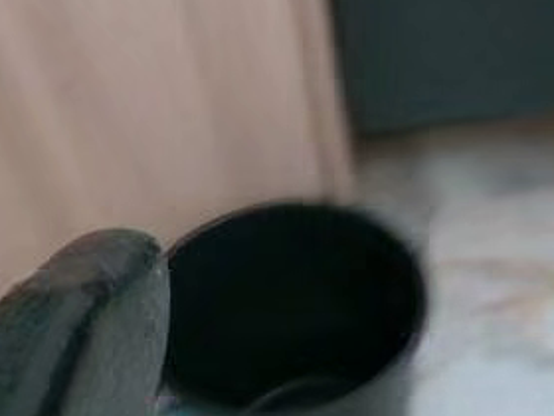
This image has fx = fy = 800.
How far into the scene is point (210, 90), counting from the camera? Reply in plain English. Looks like 32.1 inches.
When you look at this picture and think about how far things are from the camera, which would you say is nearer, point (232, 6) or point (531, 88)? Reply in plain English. That would be point (232, 6).
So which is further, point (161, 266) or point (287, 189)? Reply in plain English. Point (287, 189), I'd say.
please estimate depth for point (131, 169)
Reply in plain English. It's about 34.8 inches away.
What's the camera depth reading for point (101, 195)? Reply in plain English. I'd say 35.7 inches.
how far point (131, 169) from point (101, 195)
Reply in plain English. It's about 2.1 inches.
